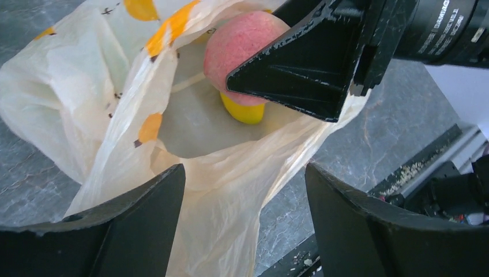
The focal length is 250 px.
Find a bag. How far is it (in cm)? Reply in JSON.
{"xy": [82, 109], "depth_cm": 17.3}
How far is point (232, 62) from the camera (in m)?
0.175
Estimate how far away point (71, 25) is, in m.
0.202
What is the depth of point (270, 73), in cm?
16.1
